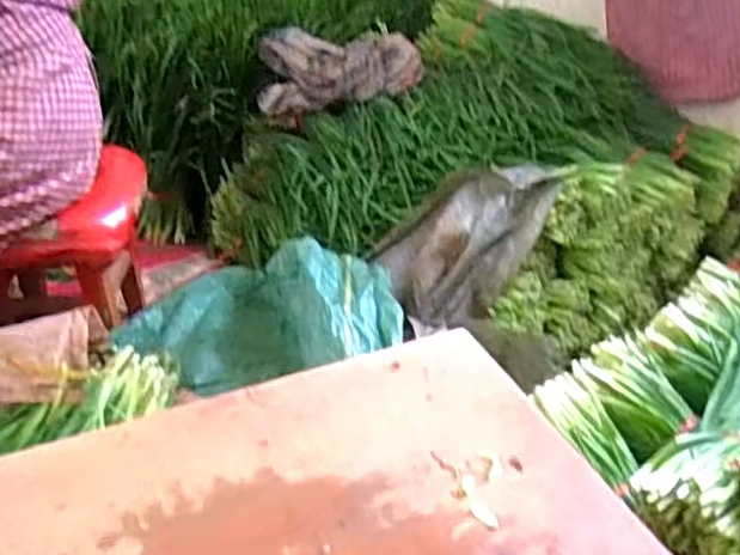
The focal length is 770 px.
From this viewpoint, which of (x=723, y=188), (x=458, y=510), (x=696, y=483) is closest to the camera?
(x=458, y=510)

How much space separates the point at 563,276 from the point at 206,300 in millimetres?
539

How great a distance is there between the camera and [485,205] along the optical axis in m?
1.128

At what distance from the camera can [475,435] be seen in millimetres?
572

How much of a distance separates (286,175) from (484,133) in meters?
0.357

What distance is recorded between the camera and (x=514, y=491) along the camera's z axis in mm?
524

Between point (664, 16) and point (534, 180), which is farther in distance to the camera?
point (664, 16)

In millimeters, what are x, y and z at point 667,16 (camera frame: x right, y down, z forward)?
(516, -453, 1340)

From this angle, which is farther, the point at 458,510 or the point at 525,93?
the point at 525,93

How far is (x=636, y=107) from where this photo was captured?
138.3 centimetres

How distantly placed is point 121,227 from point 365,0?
2.445 feet

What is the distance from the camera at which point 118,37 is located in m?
1.397

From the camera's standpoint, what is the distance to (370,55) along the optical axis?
1368 millimetres

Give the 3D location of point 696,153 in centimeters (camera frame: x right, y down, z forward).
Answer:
(56.5, -21.4, 133.7)

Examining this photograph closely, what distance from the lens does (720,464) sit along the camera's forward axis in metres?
0.710

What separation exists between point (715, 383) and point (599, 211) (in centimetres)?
34.4

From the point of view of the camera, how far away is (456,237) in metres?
1.124

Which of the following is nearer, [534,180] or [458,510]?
[458,510]

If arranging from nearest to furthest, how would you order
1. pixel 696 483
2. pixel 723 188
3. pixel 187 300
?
pixel 696 483 → pixel 187 300 → pixel 723 188

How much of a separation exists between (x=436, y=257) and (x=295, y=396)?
560 mm

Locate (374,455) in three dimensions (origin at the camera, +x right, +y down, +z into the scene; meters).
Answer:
(0.003, 0.128, 0.559)

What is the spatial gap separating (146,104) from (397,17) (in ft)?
1.737

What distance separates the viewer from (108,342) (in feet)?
3.564
